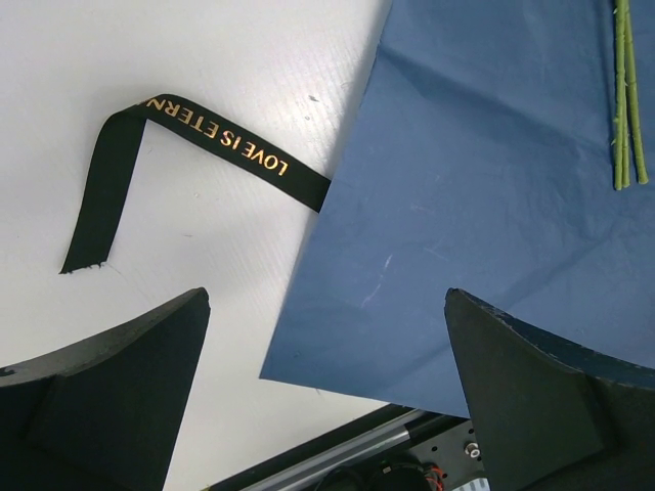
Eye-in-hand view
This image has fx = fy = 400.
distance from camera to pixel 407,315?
About 333 mm.
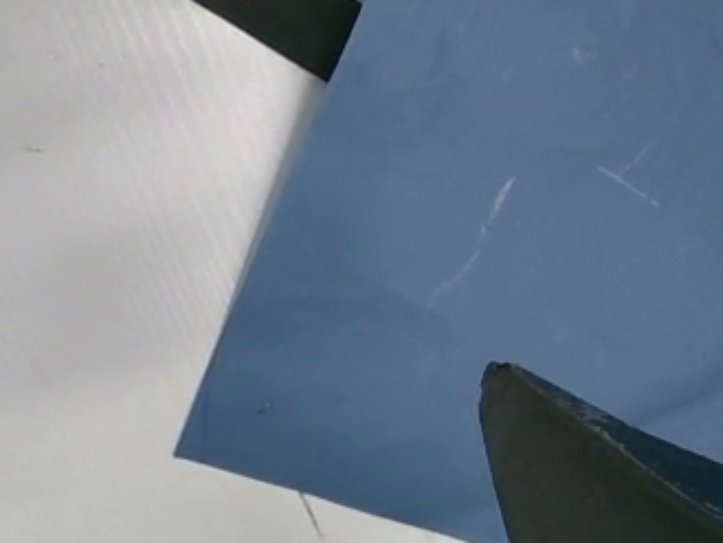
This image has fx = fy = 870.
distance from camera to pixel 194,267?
About 281 mm.
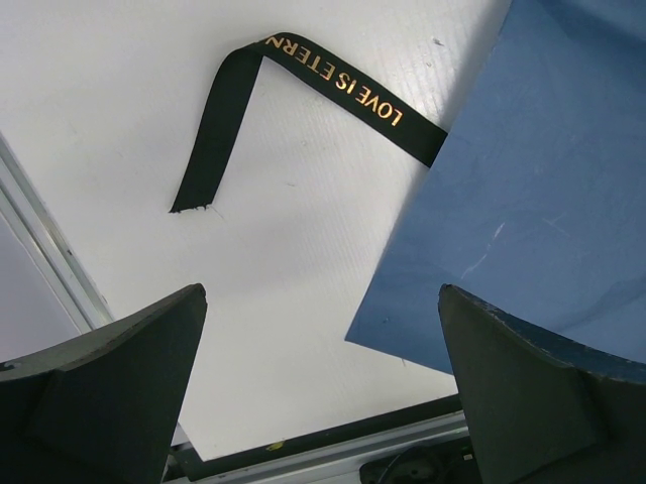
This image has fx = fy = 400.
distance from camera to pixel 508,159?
About 262 mm.
